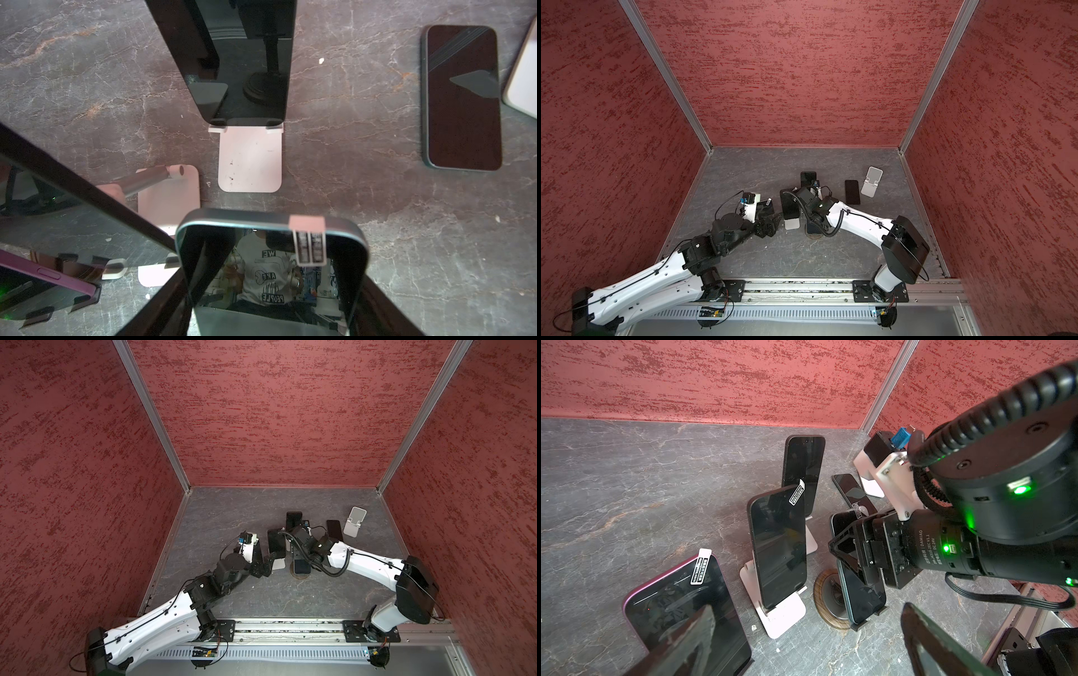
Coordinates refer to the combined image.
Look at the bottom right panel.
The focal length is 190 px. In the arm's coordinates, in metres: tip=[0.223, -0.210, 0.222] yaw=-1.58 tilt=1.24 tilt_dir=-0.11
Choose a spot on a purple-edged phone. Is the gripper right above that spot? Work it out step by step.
Purple-edged phone: pixel (680, 617)
Going straight down, the gripper lands at: (755, 667)
Gap right in the picture: about -0.080 m
Gap up in the picture: about 0.021 m
Picture right, in the arm's axes = (cos(yaw), sin(yaw)) = (cos(-1.58), sin(-1.58)) = (-0.009, -1.000)
Picture up, in the arm's axes = (-sin(yaw), cos(yaw)) = (1.000, -0.009)
Move = gap right * picture right + gap up * picture up = -0.080 * (-0.009, -1.000) + 0.021 * (1.000, -0.009) = (0.022, 0.080) m
Target = tip + move = (0.223, -0.210) + (0.022, 0.080) = (0.245, -0.130) m
Distance to move = sqrt(0.022^2 + 0.080^2) = 0.083 m
Lined up (within 0.02 m)? 0.083 >= 0.02, so no
